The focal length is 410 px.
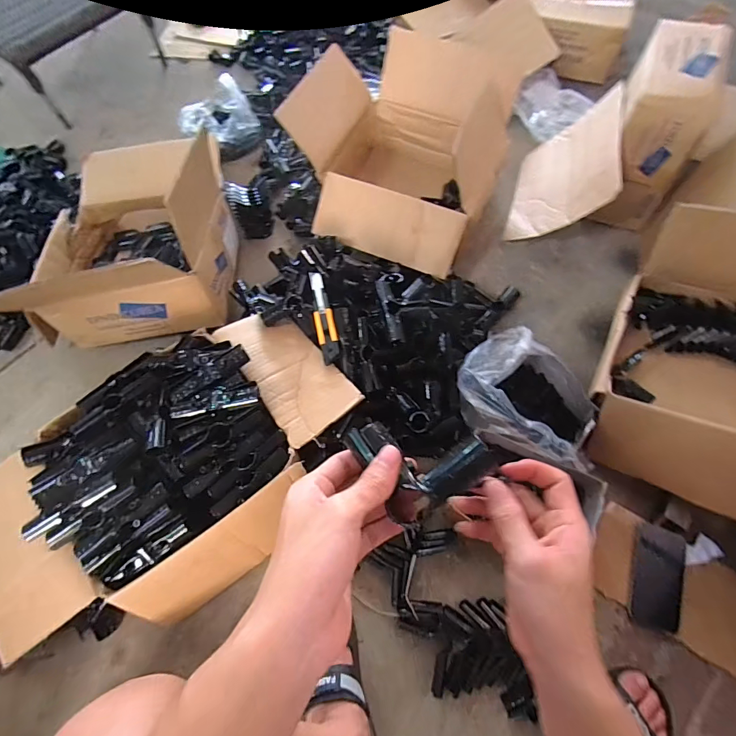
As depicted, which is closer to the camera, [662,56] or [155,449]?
[155,449]

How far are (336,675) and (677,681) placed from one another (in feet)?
1.608

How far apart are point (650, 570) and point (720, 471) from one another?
18.7 cm

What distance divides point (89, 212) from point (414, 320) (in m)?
0.739

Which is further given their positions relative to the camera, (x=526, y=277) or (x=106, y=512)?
(x=526, y=277)

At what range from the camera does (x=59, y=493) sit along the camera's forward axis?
1.782ft

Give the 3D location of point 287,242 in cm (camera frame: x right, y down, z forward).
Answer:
(-19.7, -31.0, 101.5)

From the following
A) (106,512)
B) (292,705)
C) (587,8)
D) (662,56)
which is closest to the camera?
(292,705)

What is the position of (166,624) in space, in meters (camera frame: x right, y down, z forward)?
(-0.305, 0.389, 0.626)

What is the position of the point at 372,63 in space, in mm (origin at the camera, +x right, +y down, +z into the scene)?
(15, -968, 1313)

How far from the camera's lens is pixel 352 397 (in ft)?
2.197

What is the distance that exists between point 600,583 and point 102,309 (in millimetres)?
969

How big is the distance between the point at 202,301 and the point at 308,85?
483 mm

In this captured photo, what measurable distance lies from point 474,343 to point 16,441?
901mm

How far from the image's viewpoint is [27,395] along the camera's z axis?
2.693 feet

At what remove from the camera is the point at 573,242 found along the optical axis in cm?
99.2

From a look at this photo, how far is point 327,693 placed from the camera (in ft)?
1.748

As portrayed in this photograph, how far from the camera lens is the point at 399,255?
867mm

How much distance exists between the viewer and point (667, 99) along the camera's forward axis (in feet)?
2.505

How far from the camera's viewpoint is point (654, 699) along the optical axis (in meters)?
0.562

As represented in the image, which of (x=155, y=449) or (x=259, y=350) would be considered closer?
(x=155, y=449)

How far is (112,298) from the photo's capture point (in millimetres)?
737

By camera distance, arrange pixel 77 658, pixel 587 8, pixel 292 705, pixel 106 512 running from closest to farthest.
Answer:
pixel 292 705, pixel 106 512, pixel 77 658, pixel 587 8
